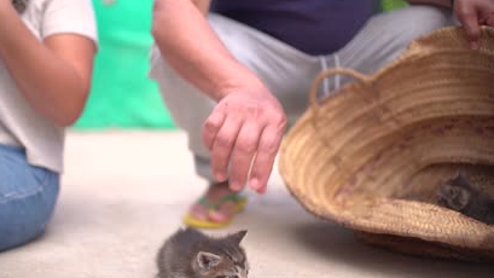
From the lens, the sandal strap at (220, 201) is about 2.35 m away.
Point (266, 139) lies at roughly 1.70 m from the camera.
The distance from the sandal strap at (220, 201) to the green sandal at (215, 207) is 0.02 m.
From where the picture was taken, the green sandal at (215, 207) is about 2.33 m away.
